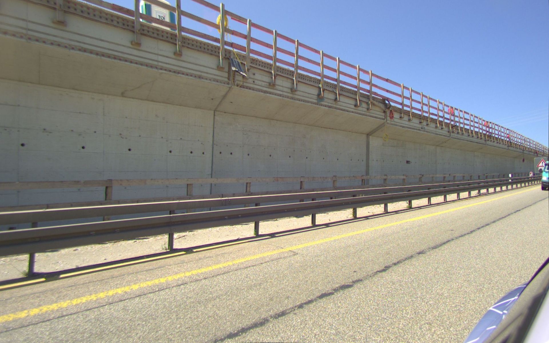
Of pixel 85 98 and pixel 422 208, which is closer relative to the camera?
pixel 85 98

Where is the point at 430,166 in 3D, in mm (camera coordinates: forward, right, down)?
(21716, 12199, -140)

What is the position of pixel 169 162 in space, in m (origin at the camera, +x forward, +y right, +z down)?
(9.05, -3.23, -0.17)

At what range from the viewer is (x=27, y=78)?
679 centimetres

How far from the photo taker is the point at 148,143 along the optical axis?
28.4ft

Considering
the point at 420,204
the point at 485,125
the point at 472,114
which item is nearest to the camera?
the point at 420,204

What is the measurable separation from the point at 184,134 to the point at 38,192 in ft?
13.4

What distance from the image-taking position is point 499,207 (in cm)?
1143

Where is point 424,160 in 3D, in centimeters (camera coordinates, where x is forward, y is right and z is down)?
(2098, 1134, -56)

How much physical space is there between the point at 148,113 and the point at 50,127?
2455mm

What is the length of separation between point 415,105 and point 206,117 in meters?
14.0

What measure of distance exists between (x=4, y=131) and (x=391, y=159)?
17.7m

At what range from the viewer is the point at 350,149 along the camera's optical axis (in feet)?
50.3

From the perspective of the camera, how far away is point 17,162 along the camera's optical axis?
22.1ft

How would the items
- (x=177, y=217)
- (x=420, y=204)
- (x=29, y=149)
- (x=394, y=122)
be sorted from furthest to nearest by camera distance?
(x=394, y=122), (x=420, y=204), (x=177, y=217), (x=29, y=149)

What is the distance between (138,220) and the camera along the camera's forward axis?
842cm

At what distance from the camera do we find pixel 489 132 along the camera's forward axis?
28582 millimetres

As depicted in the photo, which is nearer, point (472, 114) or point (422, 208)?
point (422, 208)

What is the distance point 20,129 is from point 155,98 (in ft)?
10.9

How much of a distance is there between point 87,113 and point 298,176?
26.8 feet

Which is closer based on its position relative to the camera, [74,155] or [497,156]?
[74,155]

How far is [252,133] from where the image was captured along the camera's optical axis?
36.6 ft

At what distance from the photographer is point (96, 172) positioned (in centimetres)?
776
